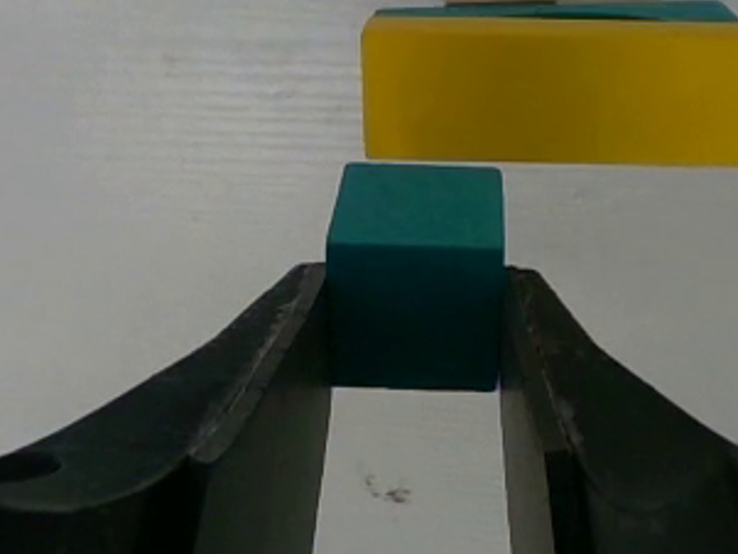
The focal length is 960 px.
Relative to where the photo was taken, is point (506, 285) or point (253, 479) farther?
point (506, 285)

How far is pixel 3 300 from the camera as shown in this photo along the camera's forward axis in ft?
1.025

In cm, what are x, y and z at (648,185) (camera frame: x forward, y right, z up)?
(26.9, 8.1, 2.6)

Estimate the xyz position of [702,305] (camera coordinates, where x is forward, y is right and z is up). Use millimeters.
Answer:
(287, 102, -9)

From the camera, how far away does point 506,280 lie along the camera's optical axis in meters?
0.135

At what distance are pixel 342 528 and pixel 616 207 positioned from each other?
152 mm

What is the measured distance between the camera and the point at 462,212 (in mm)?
140

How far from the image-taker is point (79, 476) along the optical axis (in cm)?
7.3

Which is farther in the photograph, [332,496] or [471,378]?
[332,496]

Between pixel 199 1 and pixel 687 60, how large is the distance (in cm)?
14.2

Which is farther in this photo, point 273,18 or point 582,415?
point 273,18

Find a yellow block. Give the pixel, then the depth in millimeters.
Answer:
[567,91], 169 millimeters

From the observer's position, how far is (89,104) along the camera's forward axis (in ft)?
0.905

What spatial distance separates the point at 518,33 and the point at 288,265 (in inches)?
5.69

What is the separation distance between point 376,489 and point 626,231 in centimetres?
12.6

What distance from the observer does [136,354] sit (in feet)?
1.043

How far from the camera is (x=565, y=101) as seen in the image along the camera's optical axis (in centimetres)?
17.0

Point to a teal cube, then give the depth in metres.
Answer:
(415,273), 0.135 metres

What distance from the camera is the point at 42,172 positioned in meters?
0.289
